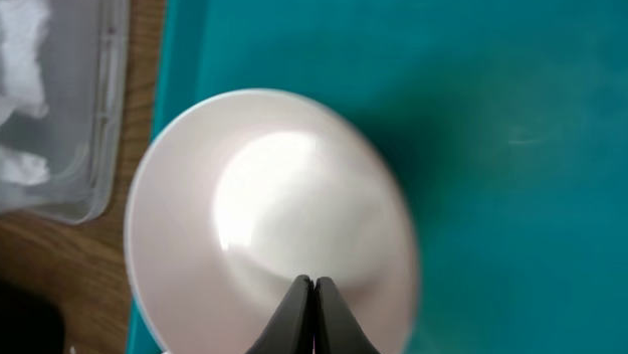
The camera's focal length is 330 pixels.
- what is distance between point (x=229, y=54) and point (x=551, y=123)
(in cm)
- Estimated: 15.1 centimeters.
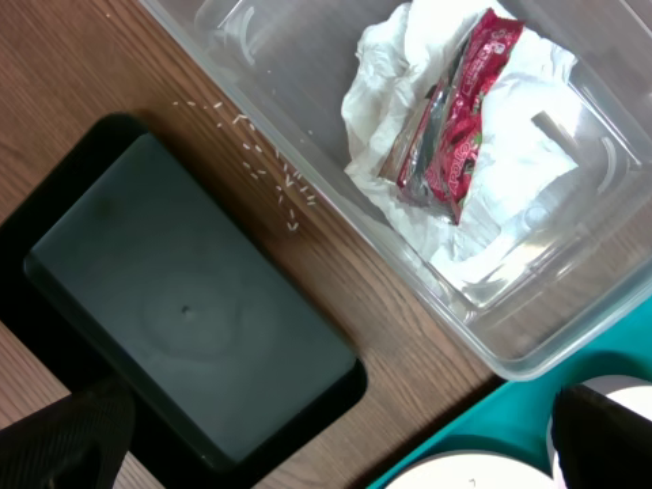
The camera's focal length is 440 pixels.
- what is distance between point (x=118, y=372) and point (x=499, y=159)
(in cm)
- Estimated: 35.0 centimeters.
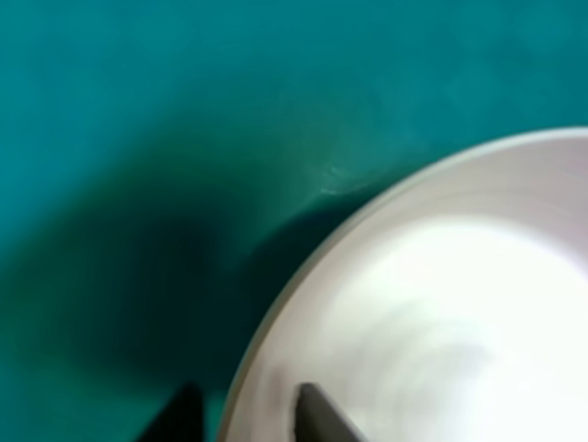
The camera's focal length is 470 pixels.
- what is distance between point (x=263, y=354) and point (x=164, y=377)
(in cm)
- Estimated: 2.6 centimeters.
